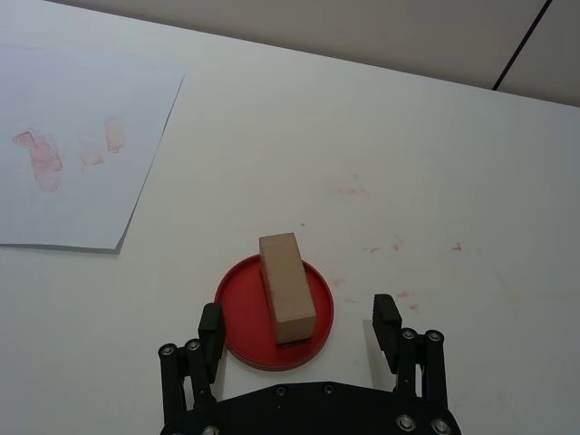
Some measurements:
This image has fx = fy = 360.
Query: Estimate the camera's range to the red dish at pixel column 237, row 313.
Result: About 7.5 in
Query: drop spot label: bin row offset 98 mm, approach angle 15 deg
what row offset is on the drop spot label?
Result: The bin row offset is 98 mm.
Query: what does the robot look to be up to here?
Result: Probably stamping red marks with the block
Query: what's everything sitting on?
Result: A white tabletop
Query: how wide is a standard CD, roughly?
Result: A standard CD is 12 cm across.
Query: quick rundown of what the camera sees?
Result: A tan wooden block rests on a round red dish, with black gripper fingers open on either side. A sheet of white paper with faint red marks lies at the left, and there are more red smudges on the white surface.
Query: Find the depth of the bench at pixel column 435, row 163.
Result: About 11.3 in
